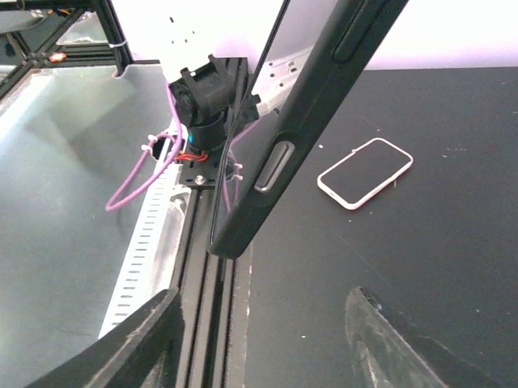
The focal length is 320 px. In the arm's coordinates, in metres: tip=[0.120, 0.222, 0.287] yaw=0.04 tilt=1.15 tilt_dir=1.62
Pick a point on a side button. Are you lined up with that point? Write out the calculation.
Side button: at (283, 149)
Where the gripper would land if lowered straight down: below the image
Error right in the image: about 0.006 m
Error up in the image: about 0.027 m
Image right, in the arm's axes = (cos(yaw), sin(yaw)) = (cos(0.04), sin(0.04)) = (0.999, 0.040)
Image up, in the arm's axes = (-sin(yaw), cos(yaw)) = (-0.040, 0.999)
Move = error right * image right + error up * image up = 0.006 * (0.999, 0.040) + 0.027 * (-0.040, 0.999) = (0.005, 0.027) m
Target = tip + move = (0.120, 0.222) + (0.005, 0.027) = (0.125, 0.249) m
Length of the move = sqrt(0.005^2 + 0.027^2) = 0.027 m
Lined up (within 0.02 m)? 0.027 >= 0.02, so no
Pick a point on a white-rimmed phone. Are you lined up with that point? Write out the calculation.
White-rimmed phone: at (375, 165)
Where the gripper would land if lowered straight down: below the image
Error right in the image: about 0.171 m
Error up in the image: about 0.322 m
Image right, in the arm's axes = (cos(yaw), sin(yaw)) = (cos(0.04), sin(0.04)) = (0.999, 0.040)
Image up, in the arm's axes = (-sin(yaw), cos(yaw)) = (-0.040, 0.999)
Move = error right * image right + error up * image up = 0.171 * (0.999, 0.040) + 0.322 * (-0.040, 0.999) = (0.158, 0.329) m
Target = tip + move = (0.120, 0.222) + (0.158, 0.329) = (0.278, 0.551) m
Length of the move = sqrt(0.158^2 + 0.329^2) = 0.365 m
Lined up (within 0.02 m)? 0.365 >= 0.02, so no
